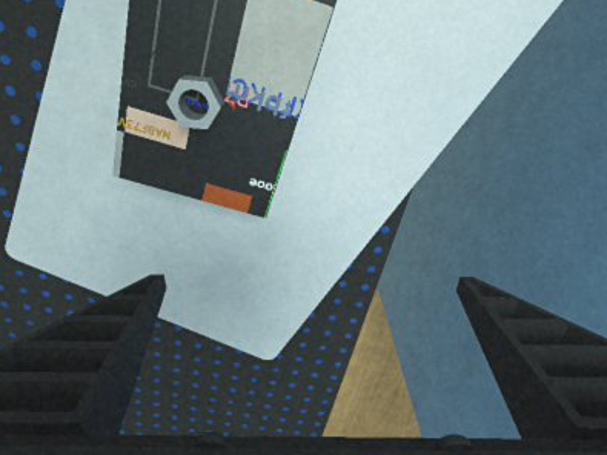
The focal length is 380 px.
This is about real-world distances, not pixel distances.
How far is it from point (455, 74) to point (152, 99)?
8.95 inches

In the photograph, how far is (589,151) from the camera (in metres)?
0.579

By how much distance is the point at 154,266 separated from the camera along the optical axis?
0.377 metres

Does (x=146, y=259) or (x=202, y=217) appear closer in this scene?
(x=202, y=217)

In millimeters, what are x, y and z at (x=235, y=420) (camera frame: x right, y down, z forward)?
(-91, 255, 509)

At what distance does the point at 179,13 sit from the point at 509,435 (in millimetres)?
767

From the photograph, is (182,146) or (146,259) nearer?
(182,146)

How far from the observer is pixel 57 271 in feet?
1.240

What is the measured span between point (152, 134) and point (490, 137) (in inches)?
30.28

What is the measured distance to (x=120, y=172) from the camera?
29.4cm

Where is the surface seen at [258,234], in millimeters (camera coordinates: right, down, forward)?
(-43, 6, 361)

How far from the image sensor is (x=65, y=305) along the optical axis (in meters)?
0.402

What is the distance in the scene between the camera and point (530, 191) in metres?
0.689

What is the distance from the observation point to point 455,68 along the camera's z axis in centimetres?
28.9

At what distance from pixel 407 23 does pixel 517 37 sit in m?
0.081

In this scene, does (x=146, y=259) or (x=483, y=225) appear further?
(x=483, y=225)

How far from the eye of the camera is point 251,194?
1.007 ft

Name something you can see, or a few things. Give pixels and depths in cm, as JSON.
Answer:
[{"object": "book", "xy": [229, 37], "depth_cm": 24.7}, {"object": "nut", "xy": [185, 111], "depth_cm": 26.2}]
